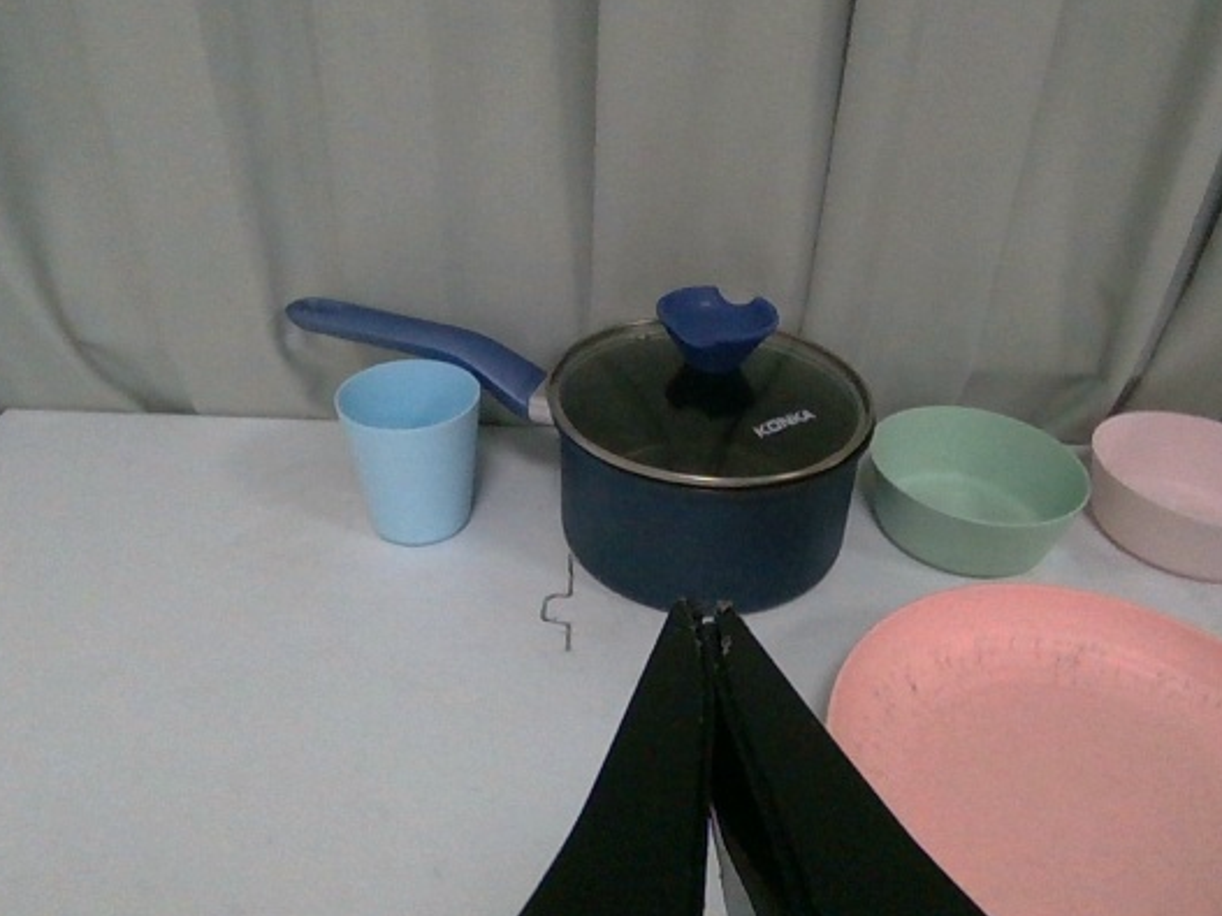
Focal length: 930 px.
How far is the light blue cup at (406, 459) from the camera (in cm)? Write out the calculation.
True size ≈ 10.3 cm
Opposite edges: (406, 360), (406, 543)
Size in the image = 543 - 360 = 183 px
Distance = focal length × true size / size in the image = 930 × 10.3 / 183 = 52.3 cm
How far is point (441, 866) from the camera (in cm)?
35.7
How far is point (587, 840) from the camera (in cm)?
6.6
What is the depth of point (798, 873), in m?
0.065
